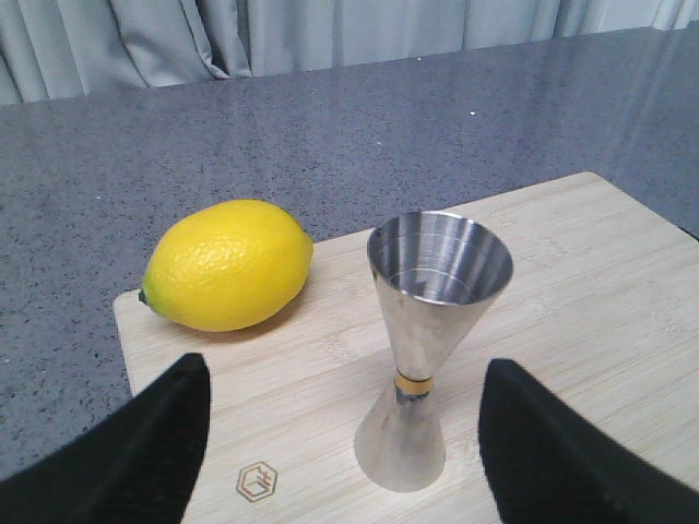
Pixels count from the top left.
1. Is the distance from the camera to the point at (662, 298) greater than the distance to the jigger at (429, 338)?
yes
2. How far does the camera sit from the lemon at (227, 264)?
0.258 m
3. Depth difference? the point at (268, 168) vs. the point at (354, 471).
0.228 m
